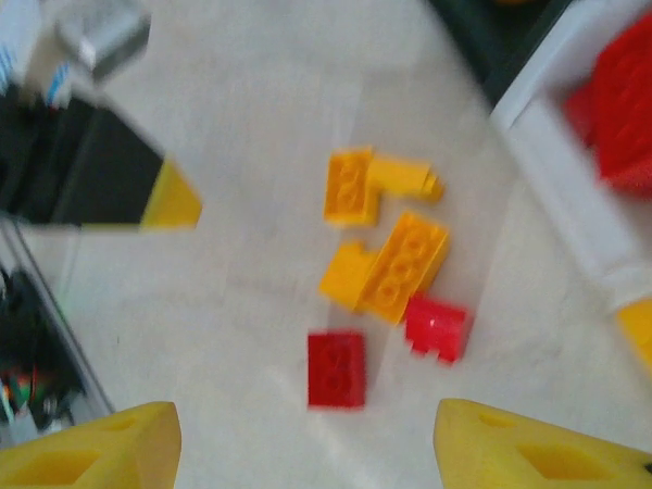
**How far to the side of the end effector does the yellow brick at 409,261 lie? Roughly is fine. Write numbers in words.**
Right by six centimetres.

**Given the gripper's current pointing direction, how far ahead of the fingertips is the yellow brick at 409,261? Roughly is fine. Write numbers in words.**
Sixteen centimetres.

